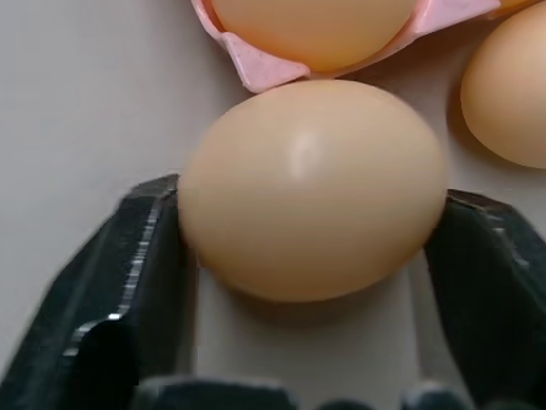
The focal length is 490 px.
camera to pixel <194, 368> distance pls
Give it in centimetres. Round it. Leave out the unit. 9
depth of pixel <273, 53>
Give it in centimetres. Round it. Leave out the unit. 9
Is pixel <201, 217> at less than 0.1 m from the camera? Yes
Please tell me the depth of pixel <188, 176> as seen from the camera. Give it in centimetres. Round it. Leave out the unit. 8
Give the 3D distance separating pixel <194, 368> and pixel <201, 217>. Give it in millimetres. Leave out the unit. 31
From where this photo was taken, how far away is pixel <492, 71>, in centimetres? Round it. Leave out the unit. 10
